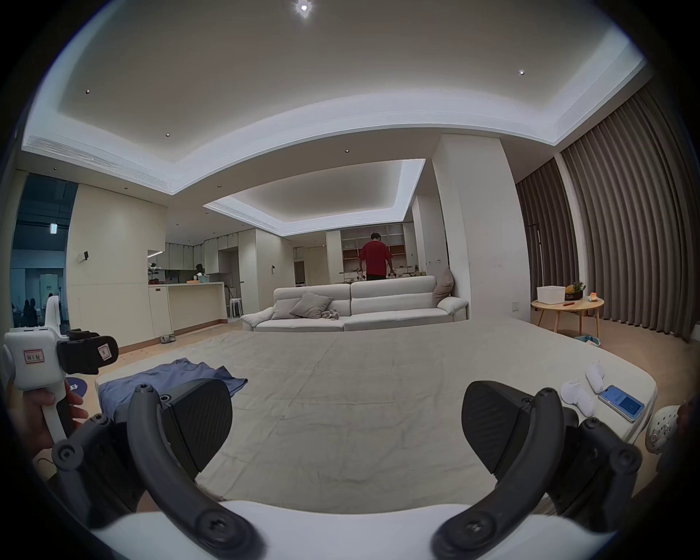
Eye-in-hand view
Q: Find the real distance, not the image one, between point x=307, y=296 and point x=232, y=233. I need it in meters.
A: roughly 3.89 meters
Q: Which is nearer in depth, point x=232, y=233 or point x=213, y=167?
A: Should be point x=213, y=167.
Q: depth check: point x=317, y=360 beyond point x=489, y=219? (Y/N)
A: N
